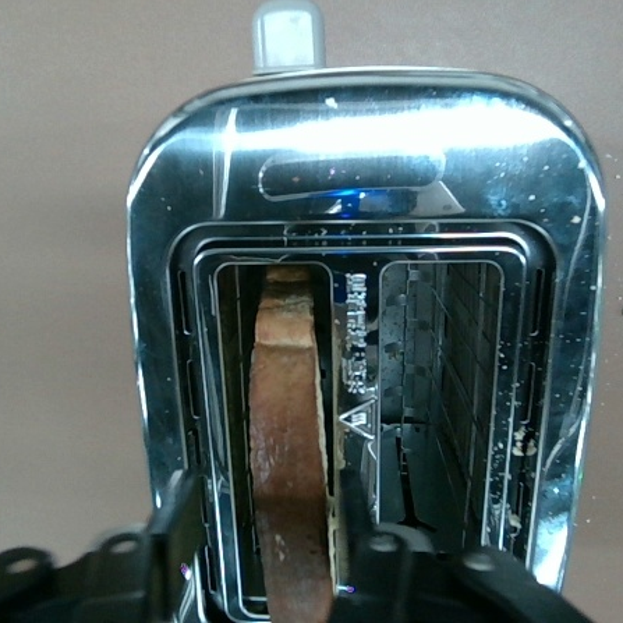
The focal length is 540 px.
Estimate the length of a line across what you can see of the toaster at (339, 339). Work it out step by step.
Actual size ~ 14.8 cm
Opposite edges: (135, 355), (596, 321)
Size in the image = sqrt((596 - 135)**2 + (355 - 321)**2) = 462 px
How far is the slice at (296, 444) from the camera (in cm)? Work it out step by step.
Actual size ~ 1.9 cm
Opposite edges: (252, 447), (324, 443)
Size in the image = sqrt((324 - 252)**2 + (447 - 443)**2) = 72 px
Distance from the camera = focal length * actual size / size in the image = 540 * 1.9 / 72 = 14.2 cm
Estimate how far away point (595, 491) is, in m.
0.382
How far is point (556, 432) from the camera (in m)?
0.176
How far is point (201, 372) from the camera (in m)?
0.180
